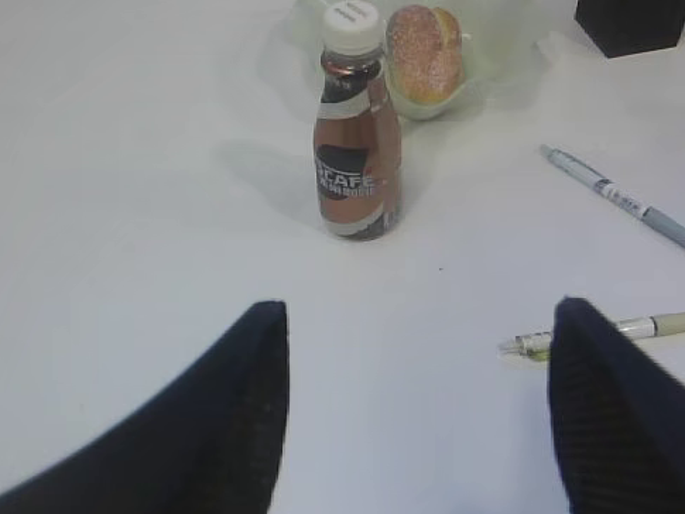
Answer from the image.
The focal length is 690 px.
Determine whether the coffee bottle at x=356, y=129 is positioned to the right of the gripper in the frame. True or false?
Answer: false
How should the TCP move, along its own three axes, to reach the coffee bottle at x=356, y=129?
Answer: left by 3.4 cm, down by 5.5 cm, forward by 29.2 cm
